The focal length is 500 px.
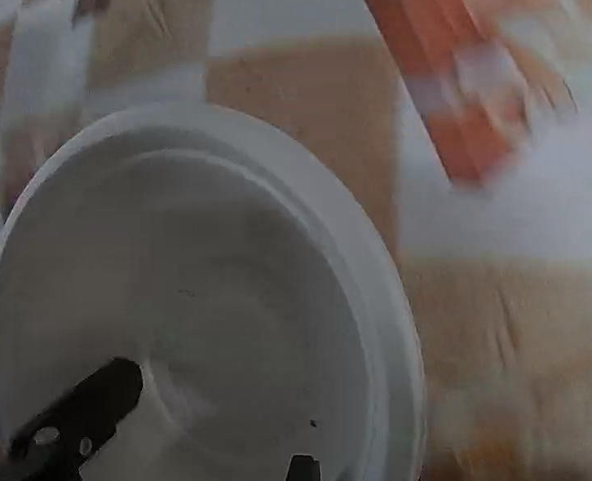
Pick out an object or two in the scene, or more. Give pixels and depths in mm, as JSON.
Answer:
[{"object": "plate", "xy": [203, 310], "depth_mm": 169}]

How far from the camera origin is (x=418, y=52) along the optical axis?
13.6 centimetres

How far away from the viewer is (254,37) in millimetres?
157

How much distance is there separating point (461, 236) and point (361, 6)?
0.078 metres

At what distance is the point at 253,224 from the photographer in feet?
0.490

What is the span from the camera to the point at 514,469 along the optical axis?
11.8 centimetres

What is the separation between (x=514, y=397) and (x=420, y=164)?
0.068 meters

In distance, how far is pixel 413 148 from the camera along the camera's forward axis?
0.444ft

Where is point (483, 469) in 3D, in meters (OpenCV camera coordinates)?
(0.051, 0.062, 0.121)

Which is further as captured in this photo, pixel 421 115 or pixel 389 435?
pixel 421 115

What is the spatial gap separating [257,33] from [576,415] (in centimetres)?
15.0

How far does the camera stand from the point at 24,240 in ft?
0.505

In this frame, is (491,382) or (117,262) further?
(117,262)

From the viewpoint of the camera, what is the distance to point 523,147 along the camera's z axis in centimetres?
12.4

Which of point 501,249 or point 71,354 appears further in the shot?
point 71,354

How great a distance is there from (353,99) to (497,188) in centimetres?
4.9

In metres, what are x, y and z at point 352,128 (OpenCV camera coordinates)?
(0.016, -0.033, 0.142)

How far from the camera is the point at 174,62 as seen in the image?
0.169 meters
